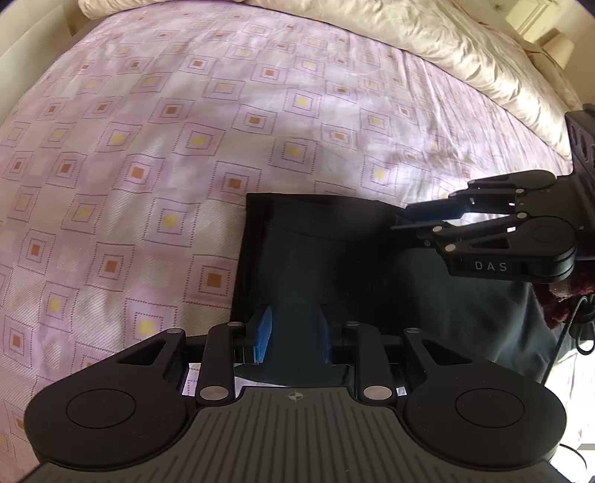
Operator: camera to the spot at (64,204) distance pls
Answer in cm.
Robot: 17.8 cm
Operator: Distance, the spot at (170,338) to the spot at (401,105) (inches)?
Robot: 14.6 in
